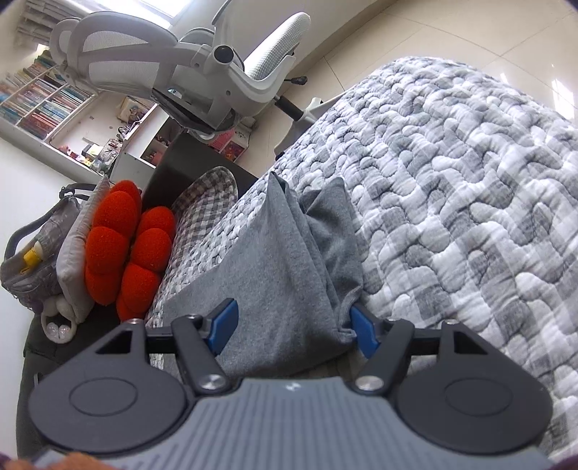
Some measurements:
**Question:** Which one is more distant from the lens: point [400, 49] or point [471, 91]? Tell me briefly.
**Answer:** Point [400, 49] is more distant.

**Question:** As seen in the photo, which lies farther from the camera: point [411, 334] or point [312, 300]? Tell me briefly.
**Answer:** Point [312, 300] is more distant.

**Question:** Is the distance from the camera to point [287, 312] greater than the distance to point [246, 322]?
**Answer:** No

**Question:** What distance is point [344, 240] from the camera at, in centimetres? Tell me briefly.
**Answer:** About 19 centimetres from the camera.

